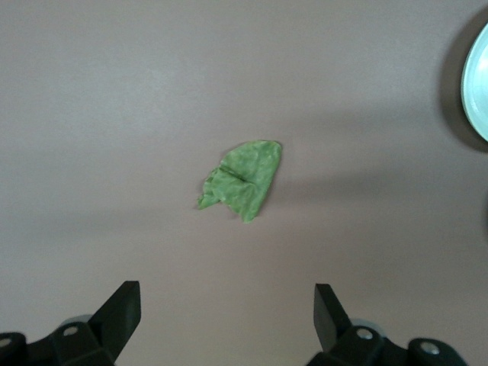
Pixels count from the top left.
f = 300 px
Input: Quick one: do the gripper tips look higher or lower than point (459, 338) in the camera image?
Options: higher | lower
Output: higher
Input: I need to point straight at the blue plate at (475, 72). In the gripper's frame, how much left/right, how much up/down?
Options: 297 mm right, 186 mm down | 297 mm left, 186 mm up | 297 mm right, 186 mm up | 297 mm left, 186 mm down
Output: 297 mm right, 186 mm up
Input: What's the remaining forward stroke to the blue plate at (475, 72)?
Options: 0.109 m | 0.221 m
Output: 0.221 m
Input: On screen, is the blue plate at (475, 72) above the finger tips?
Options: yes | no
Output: yes
